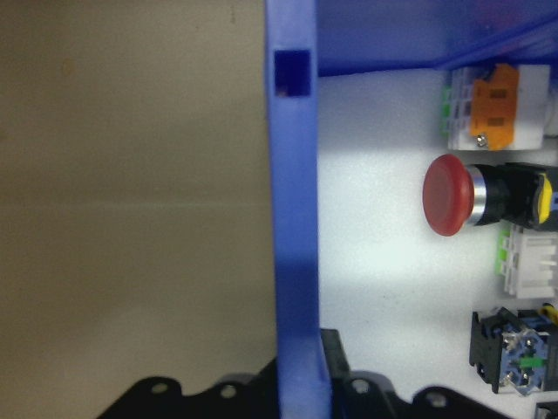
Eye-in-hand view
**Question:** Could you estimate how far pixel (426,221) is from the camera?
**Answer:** Approx. 0.227 m

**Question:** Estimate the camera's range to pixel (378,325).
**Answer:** Approx. 0.239 m

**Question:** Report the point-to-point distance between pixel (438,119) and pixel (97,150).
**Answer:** Approx. 0.195 m

